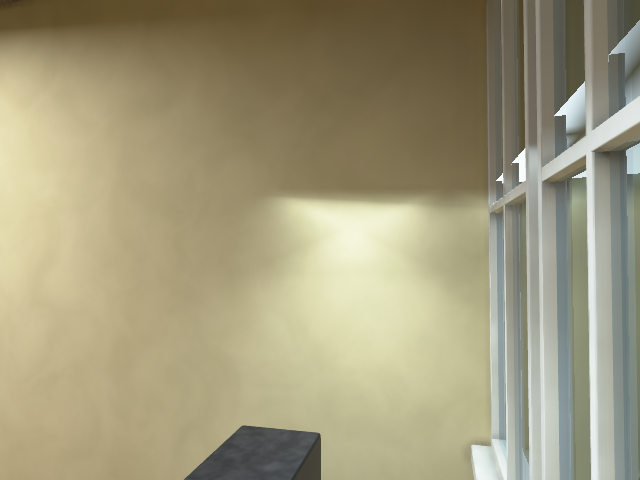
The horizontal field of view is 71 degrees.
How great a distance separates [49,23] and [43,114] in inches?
19.30

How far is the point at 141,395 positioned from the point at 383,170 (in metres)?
1.617

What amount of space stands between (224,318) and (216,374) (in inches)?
10.69

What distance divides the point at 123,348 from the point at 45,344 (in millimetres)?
482

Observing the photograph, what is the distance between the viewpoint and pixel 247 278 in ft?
6.972

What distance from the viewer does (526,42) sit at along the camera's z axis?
1049mm

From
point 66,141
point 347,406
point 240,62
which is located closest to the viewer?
point 347,406

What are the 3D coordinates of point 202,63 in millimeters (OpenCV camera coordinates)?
(-572, -859, 2200)

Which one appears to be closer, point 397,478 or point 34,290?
point 397,478

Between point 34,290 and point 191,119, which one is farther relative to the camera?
point 34,290

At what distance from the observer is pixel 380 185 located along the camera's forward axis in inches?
77.81

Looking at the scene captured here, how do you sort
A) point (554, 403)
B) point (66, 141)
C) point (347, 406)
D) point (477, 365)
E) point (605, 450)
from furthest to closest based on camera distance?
point (66, 141)
point (347, 406)
point (477, 365)
point (554, 403)
point (605, 450)

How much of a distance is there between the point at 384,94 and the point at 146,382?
1790mm

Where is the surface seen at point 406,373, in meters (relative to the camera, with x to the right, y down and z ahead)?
(0.371, 0.572, 1.937)

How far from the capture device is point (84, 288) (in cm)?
235.0

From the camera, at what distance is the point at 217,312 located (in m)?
2.161

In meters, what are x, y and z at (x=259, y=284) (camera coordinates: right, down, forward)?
(-0.283, 0.208, 2.110)

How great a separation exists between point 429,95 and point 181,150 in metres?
1.198

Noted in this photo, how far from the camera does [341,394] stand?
200.6 cm

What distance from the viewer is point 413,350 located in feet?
6.336

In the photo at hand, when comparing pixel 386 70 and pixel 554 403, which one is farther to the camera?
pixel 386 70

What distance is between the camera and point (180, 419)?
2.201 meters

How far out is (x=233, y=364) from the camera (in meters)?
2.136
